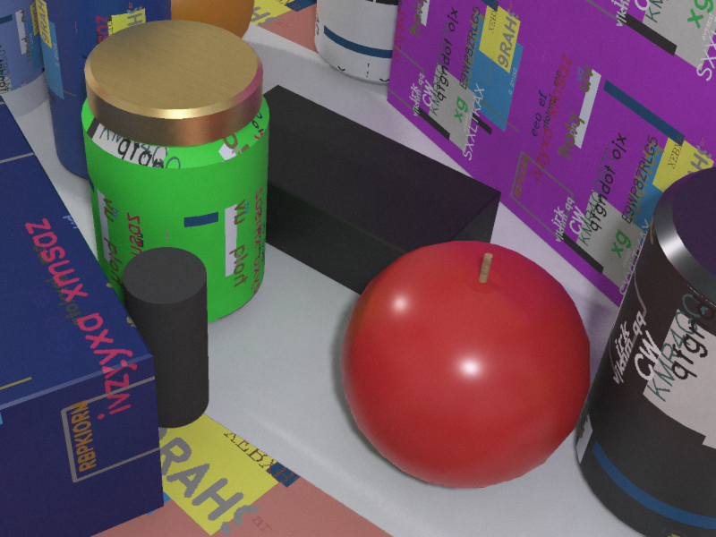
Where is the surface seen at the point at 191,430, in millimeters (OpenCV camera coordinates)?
(-58, 57, 369)

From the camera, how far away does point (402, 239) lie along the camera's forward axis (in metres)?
0.401

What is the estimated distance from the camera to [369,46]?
520 mm

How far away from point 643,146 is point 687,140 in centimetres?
2.1

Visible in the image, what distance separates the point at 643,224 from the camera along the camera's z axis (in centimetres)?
40.3

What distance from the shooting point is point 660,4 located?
360 millimetres

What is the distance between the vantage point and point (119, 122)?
0.341 metres

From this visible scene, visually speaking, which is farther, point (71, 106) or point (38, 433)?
point (71, 106)

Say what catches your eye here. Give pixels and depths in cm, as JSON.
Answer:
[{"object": "box", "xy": [360, 194], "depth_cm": 41.9}]

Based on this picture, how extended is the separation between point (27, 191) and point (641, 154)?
0.218 meters

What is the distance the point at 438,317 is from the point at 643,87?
0.420 feet

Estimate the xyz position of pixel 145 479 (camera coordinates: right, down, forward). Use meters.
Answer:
(-0.066, 0.066, 0.330)

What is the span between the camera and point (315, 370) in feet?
1.292

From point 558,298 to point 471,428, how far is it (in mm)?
52

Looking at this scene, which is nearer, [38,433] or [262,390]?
[38,433]

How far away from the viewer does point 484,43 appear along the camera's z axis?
44.7 cm

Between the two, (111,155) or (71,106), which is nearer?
(111,155)

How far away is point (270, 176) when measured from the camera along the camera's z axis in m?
0.422
